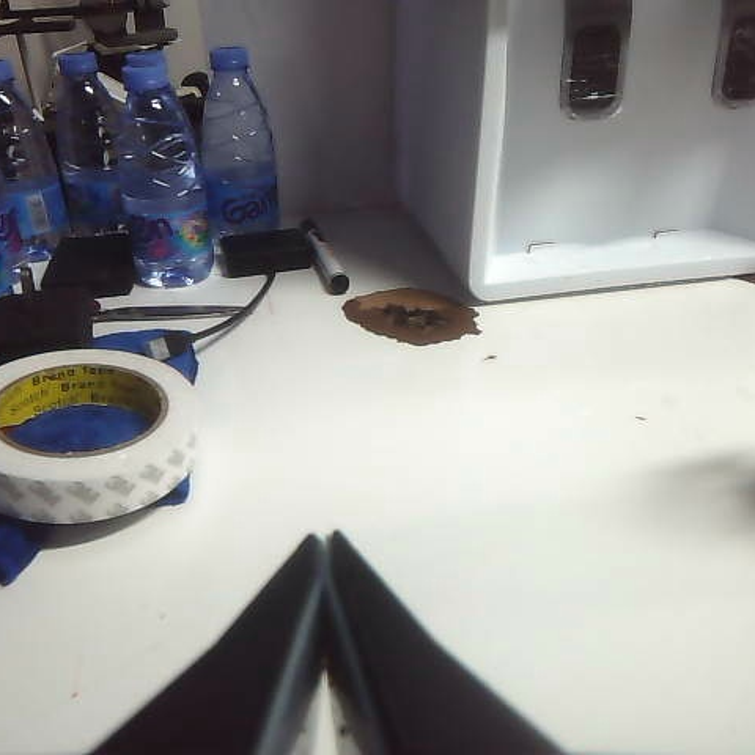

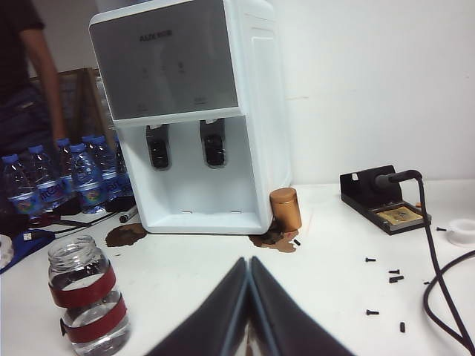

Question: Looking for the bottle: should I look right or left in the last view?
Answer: left

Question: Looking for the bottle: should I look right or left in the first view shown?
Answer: left

